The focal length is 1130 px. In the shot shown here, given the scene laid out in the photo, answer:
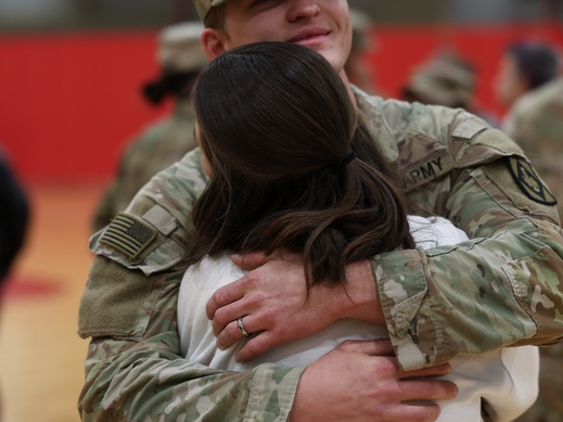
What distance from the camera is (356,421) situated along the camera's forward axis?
1289 mm

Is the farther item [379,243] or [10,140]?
[10,140]

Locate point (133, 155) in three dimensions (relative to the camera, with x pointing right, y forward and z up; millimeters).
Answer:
(-426, 3258, 160)

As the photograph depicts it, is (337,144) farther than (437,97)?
No

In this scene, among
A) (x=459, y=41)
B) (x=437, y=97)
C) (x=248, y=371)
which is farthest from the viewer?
(x=459, y=41)

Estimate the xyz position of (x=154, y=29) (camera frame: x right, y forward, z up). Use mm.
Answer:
(-1706, 15135, 2436)

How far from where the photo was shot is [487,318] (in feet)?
4.33

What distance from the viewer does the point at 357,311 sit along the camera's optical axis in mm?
1320

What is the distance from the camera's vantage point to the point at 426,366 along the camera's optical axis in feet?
4.27

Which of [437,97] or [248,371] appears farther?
[437,97]

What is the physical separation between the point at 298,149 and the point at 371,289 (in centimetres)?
18

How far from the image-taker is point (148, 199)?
1520mm

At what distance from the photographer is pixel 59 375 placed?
20.8 ft

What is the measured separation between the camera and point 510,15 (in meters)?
13.7

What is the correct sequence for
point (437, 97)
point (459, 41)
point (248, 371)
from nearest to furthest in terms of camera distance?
point (248, 371), point (437, 97), point (459, 41)

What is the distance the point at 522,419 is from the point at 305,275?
2.87 m

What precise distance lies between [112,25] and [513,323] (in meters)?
15.0

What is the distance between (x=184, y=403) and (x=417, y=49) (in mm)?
12628

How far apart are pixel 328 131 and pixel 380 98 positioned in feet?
1.28

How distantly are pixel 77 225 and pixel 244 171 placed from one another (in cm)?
1166

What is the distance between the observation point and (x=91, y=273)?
1471mm

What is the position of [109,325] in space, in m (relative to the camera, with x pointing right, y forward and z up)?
(-0.22, 1.44, -0.15)

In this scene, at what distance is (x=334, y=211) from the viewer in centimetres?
133
